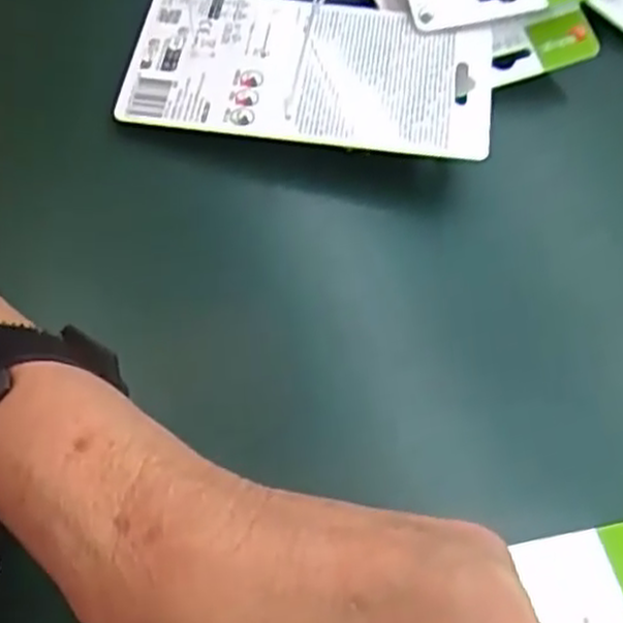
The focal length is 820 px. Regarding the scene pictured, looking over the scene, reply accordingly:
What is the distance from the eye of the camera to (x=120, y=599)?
18.6cm

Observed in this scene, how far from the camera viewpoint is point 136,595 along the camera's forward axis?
18.4cm

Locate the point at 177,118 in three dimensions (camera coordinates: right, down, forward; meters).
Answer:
(-0.066, -0.094, 0.397)

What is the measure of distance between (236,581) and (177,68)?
11.75 inches

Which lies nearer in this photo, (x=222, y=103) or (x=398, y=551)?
(x=398, y=551)

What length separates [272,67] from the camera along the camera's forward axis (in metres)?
0.410

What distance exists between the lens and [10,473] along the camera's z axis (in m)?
0.199

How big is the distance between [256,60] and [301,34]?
0.027m

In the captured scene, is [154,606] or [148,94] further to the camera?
[148,94]

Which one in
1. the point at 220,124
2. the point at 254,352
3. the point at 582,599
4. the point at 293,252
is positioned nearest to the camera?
the point at 582,599

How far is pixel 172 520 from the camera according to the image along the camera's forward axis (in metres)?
0.193

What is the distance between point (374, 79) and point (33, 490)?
0.912 ft

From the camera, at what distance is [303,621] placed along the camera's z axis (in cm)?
17.9

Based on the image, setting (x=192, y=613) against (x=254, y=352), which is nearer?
(x=192, y=613)

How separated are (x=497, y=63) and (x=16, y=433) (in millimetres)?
314

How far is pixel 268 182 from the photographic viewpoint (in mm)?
412

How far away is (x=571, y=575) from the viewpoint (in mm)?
307

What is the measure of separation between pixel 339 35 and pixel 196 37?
73 mm

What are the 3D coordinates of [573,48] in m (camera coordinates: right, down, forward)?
(0.132, -0.133, 0.427)

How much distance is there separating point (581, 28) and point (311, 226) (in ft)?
0.543

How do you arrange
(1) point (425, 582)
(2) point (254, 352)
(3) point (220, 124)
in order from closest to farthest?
1. (1) point (425, 582)
2. (3) point (220, 124)
3. (2) point (254, 352)

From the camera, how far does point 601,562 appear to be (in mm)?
313

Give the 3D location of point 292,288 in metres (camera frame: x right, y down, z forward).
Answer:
(-0.011, -0.013, 0.470)
